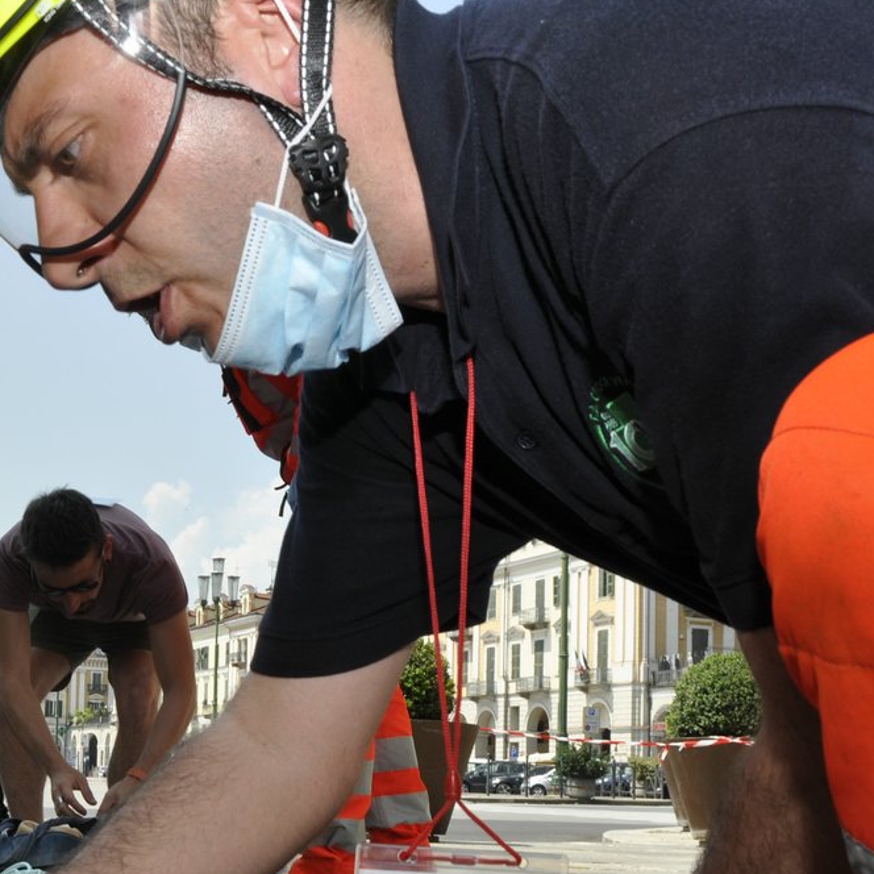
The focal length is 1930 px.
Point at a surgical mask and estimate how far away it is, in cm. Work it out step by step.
Location: (304, 296)
Edge pixels: (212, 354), (374, 256)
Size in pixels = √((374 - 212)² + (354 - 256)²) = 189 px
True size ≈ 9.2 cm
Depth = focal length × true size / size in pixels = 1930 × 9.2 / 189 = 93.9 cm
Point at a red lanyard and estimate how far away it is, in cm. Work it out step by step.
Location: (460, 619)
Edge pixels: (465, 361), (477, 862)
Size in pixels = √((477 - 465)² + (862 - 361)²) = 501 px
True size ≈ 26.3 cm
Depth = focal length × true size / size in pixels = 1930 × 26.3 / 501 = 101.3 cm
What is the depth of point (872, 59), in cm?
77.5
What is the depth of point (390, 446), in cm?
103.6
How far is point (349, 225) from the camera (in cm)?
92.1
